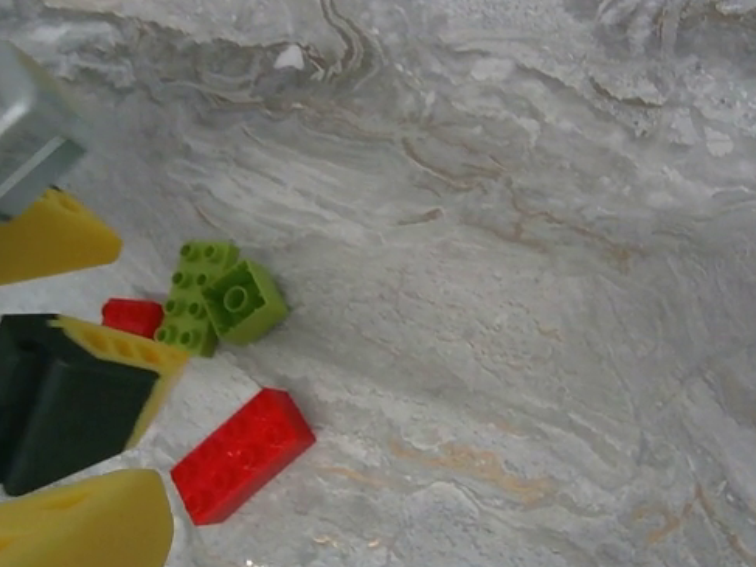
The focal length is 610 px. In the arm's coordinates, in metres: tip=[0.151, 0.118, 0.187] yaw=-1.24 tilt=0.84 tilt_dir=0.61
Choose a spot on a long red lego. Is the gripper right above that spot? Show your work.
Long red lego: pixel (267, 434)
Going straight down, the gripper lands at: (590, 489)
Offset right in the picture ≈ -0.142 m
Offset up in the picture ≈ 0.027 m
Picture right, in the arm's axes = (cos(yaw), sin(yaw)) = (cos(-1.24), sin(-1.24)) = (0.325, -0.946)
Picture up, in the arm's axes = (-sin(yaw), cos(yaw)) = (0.946, 0.325)
Move = offset right × picture right + offset up × picture up = -0.142 × (0.325, -0.946) + 0.027 × (0.946, 0.325) = (-0.021, 0.143) m
New position = tip + move = (0.151, 0.118) + (-0.021, 0.143) = (0.130, 0.261) m
Length of the move = √((-0.021)² + 0.143²) = 0.145 m
Lined up (within 0.02 m)? 0.145 ≥ 0.02, so no
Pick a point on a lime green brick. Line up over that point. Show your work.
Lime green brick: pixel (244, 302)
Going straight down, the gripper lands at: (590, 489)
Offset right in the picture ≈ -0.168 m
Offset up in the picture ≈ 0.095 m
Picture right, in the arm's axes = (cos(yaw), sin(yaw)) = (cos(-1.24), sin(-1.24)) = (0.325, -0.946)
Picture up, in the arm's axes = (-sin(yaw), cos(yaw)) = (0.946, 0.325)
Move = offset right × picture right + offset up × picture up = -0.168 × (0.325, -0.946) + 0.095 × (0.946, 0.325) = (0.035, 0.190) m
New position = tip + move = (0.151, 0.118) + (0.035, 0.190) = (0.186, 0.308) m
Length of the move = √(0.035² + 0.190²) = 0.193 m
Lined up to begin with (within 0.02 m)? 0.193 ≥ 0.02, so no
